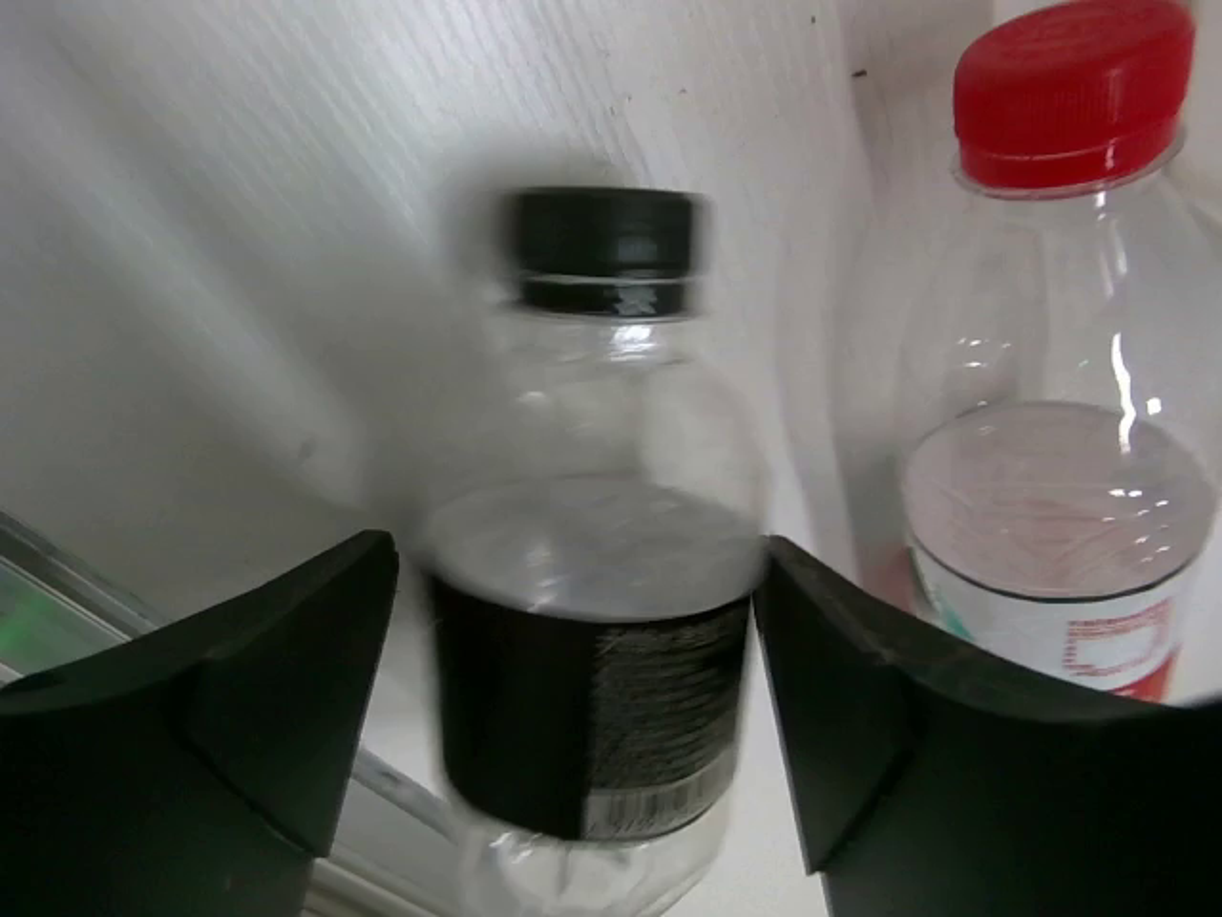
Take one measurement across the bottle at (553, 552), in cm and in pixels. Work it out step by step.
Actual size: about 5.6 cm
Edge pixels: (426, 552), (762, 552)
Apparent size = 762 - 426 = 336 px
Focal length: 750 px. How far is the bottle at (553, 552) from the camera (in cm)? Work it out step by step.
Depth = focal length * actual size / apparent size = 750 * 5.6 / 336 = 12.5 cm
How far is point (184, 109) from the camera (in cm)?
10.8
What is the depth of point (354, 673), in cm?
12.8
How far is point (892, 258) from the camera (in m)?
0.164
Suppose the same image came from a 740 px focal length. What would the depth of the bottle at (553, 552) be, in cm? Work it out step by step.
Depth = focal length * actual size / apparent size = 740 * 5.6 / 336 = 12.3 cm
